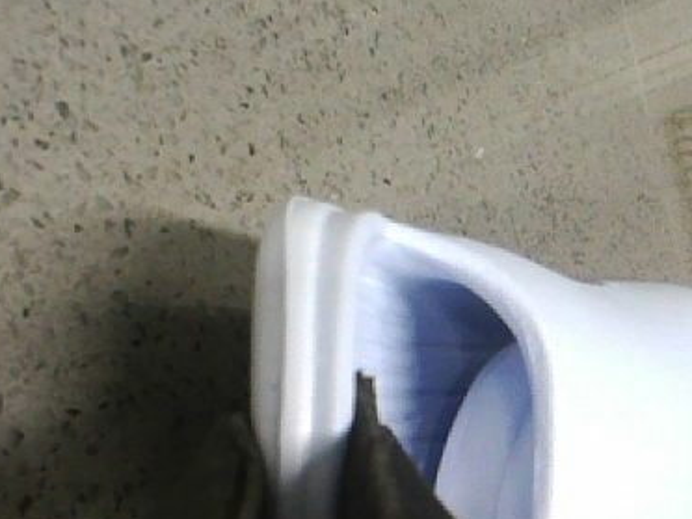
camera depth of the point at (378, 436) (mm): 107
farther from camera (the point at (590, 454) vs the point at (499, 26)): point at (499, 26)
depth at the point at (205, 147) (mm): 186
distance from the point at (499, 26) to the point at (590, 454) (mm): 204
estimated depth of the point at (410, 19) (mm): 267
